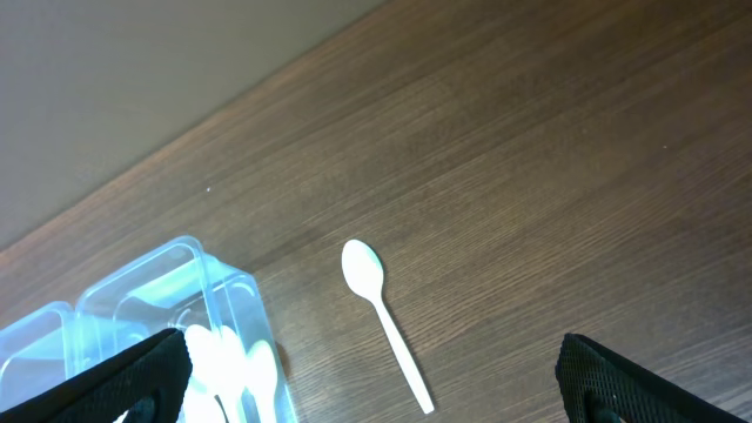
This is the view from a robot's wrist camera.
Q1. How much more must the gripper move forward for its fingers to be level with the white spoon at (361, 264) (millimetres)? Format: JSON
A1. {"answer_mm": 243}

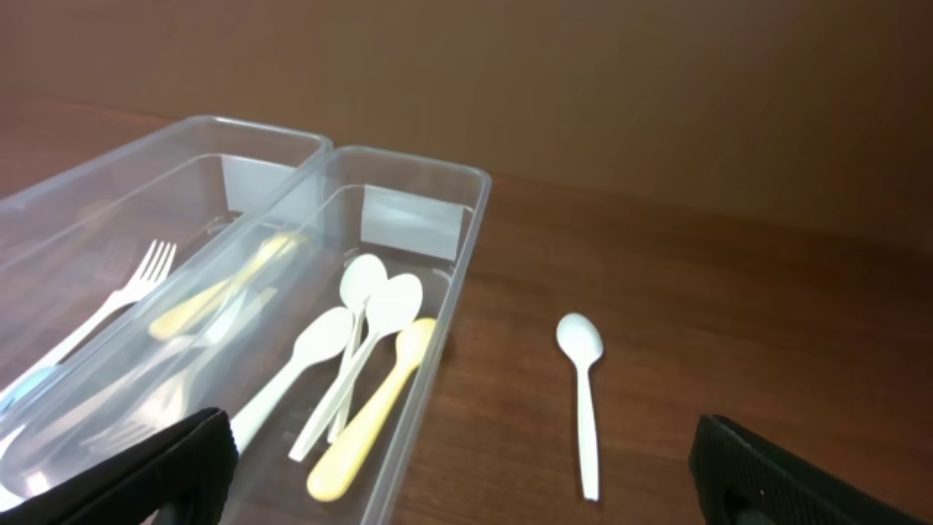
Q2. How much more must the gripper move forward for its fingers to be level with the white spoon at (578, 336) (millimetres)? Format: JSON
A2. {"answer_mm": 249}

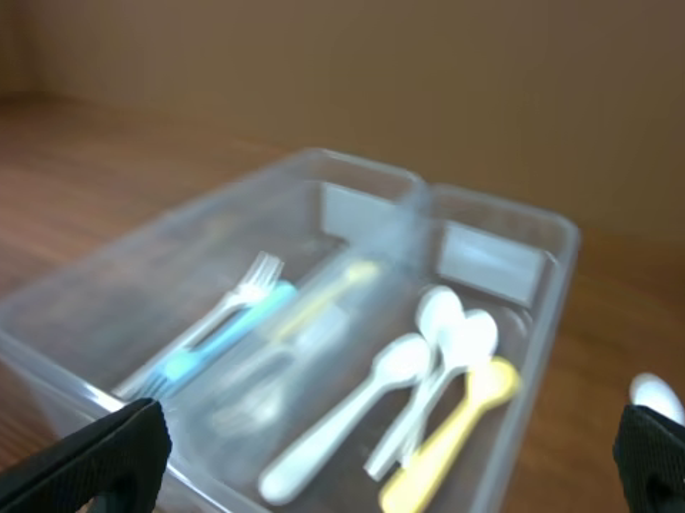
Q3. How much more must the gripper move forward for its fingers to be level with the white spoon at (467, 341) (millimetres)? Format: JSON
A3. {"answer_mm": 231}

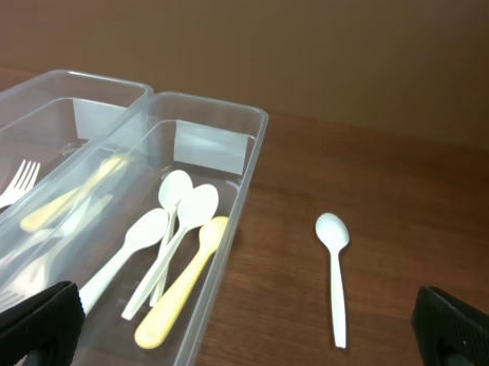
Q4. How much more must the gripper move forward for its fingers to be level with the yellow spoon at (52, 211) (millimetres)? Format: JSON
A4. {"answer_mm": 204}

